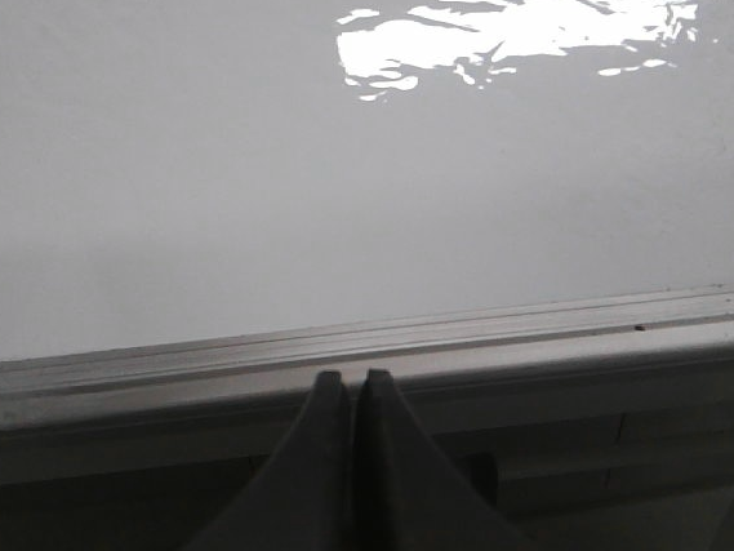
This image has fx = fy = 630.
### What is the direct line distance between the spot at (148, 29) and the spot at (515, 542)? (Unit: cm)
Roughly 23.0 cm in a straight line.

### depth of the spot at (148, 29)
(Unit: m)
Approximately 0.237 m.

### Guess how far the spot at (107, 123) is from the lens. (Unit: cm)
I'd estimate 23.3 cm.

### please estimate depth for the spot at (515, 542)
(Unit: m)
That's 0.068 m.

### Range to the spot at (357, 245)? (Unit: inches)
9.2 in, roughly.

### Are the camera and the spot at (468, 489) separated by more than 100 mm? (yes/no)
No.

